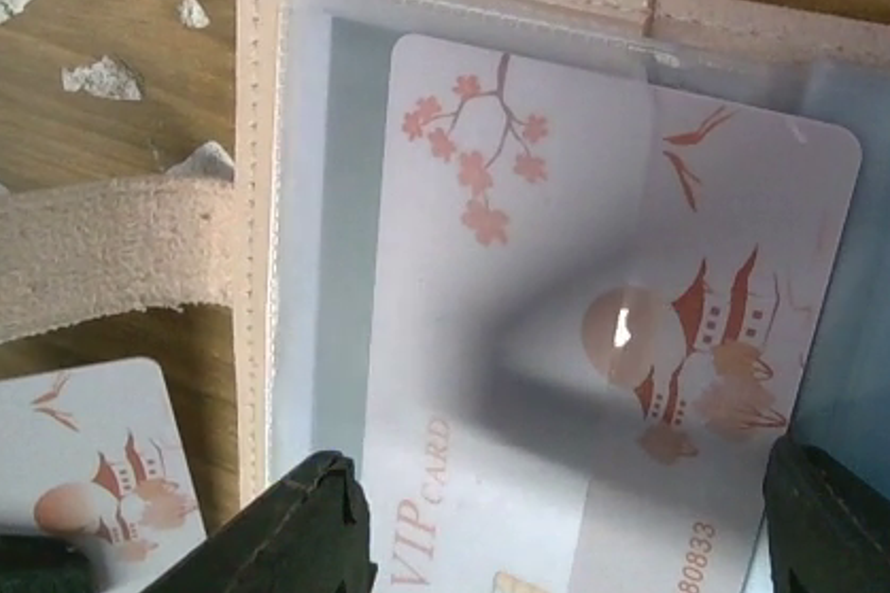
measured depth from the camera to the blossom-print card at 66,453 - 13.1cm
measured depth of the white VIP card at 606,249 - 9.5cm
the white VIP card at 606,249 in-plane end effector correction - right: 0.4cm, up: 2.6cm
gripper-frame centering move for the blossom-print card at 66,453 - left: 8.0cm, down: 2.1cm
